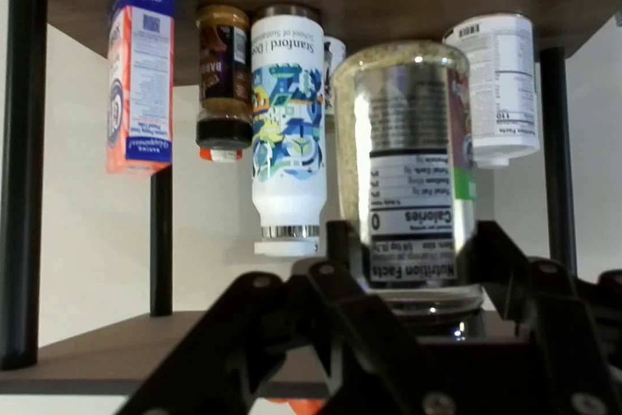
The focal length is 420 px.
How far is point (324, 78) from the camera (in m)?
0.451
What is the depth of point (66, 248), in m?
0.752
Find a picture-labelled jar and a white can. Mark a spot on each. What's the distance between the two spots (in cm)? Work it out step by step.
Picture-labelled jar: at (223, 22), depth ~ 42.0 cm
White can: at (287, 35), depth ~ 41.0 cm
Gap in the image plane ~ 6.7 cm
Depth gap = 42.0 - 41.0 = 1.0 cm
Straight-line distance = sqrt(gap in the image plane**2 + depth gap**2) = sqrt(6.7**2 + 1.0**2) = 6.8 cm
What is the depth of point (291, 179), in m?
0.402
